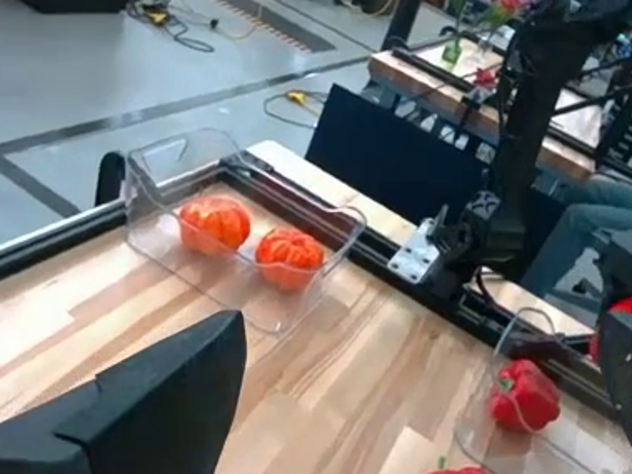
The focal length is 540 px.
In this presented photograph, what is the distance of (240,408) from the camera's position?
0.526 m

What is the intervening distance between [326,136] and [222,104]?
138.8 centimetres

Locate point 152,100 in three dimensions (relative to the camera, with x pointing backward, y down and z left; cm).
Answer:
(-289.9, -70.0, 82.9)

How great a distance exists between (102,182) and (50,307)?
24.2cm

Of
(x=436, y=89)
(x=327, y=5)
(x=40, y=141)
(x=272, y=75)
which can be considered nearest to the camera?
(x=436, y=89)

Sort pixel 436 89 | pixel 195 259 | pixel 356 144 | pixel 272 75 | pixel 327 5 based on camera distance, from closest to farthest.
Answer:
pixel 195 259 < pixel 436 89 < pixel 356 144 < pixel 272 75 < pixel 327 5

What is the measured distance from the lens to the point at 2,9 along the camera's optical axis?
3.183 meters

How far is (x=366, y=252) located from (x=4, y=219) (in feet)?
5.116

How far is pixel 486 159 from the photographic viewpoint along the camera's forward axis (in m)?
1.673

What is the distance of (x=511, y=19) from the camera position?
6.497 ft

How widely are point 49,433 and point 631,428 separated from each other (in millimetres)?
90

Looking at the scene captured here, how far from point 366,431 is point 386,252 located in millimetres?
309

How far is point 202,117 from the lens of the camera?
114.96 inches

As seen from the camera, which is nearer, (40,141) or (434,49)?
(434,49)

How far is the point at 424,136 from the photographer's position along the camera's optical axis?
1.746m

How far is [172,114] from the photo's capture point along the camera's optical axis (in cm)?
285.5

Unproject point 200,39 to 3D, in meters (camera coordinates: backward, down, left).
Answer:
(-3.815, -1.351, 0.772)

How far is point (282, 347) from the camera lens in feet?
1.981

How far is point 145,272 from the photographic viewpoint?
635 mm

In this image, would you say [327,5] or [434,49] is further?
[327,5]

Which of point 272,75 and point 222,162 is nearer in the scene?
point 222,162

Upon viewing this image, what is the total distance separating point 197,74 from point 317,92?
0.827 m

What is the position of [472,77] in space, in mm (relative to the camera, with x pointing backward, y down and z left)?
(-1901, -575, -567)
